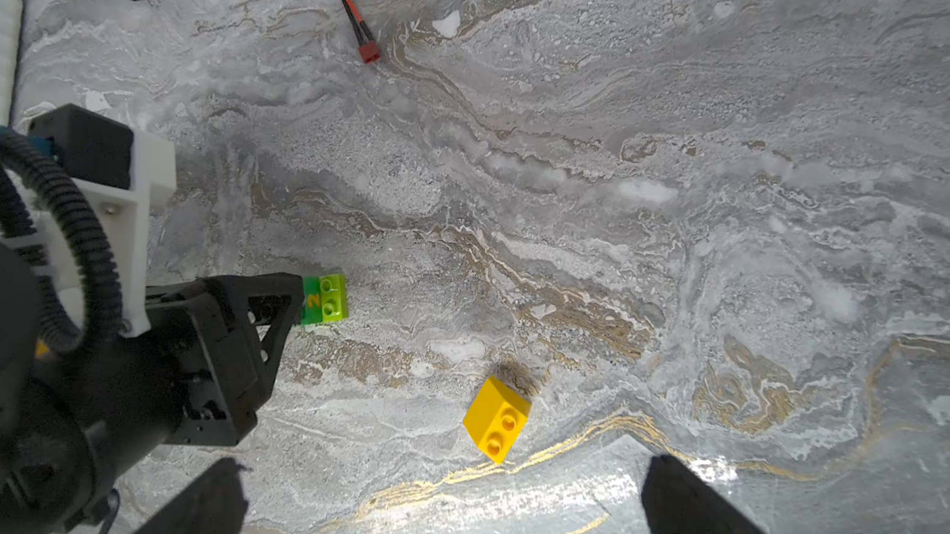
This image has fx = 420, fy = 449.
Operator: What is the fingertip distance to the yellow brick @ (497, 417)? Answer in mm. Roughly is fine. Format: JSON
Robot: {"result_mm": 160}
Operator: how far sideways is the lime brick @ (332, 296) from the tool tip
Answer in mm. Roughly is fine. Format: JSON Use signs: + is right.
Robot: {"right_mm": -88}
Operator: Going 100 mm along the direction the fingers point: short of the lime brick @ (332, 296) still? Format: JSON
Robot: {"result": true}
